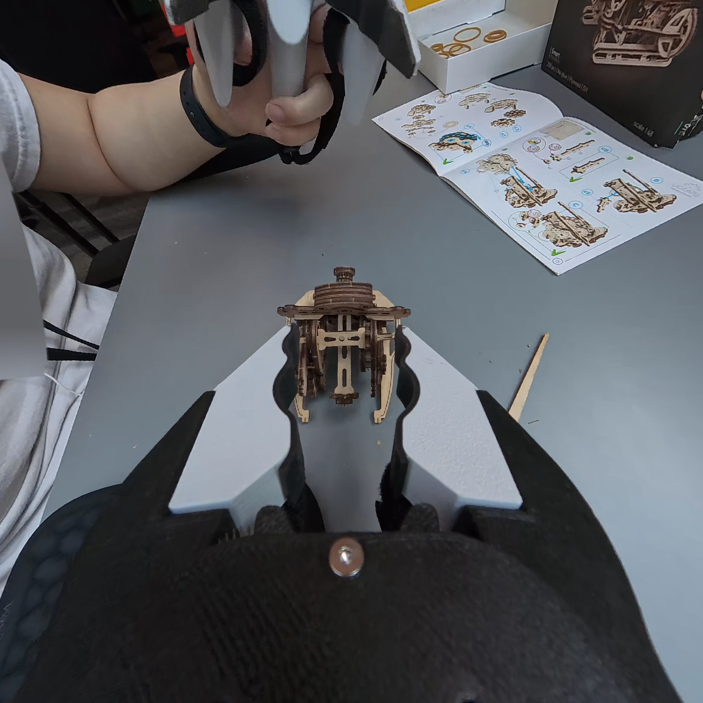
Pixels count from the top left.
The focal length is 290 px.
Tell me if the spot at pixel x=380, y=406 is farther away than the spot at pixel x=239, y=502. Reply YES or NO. YES
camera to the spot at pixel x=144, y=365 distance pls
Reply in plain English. The depth is 24.5 cm.
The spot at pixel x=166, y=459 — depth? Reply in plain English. About 7.1 cm from the camera.
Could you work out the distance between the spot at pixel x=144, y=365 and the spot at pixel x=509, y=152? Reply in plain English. 38.1 cm or so.
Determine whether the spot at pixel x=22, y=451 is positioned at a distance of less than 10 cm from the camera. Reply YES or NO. NO
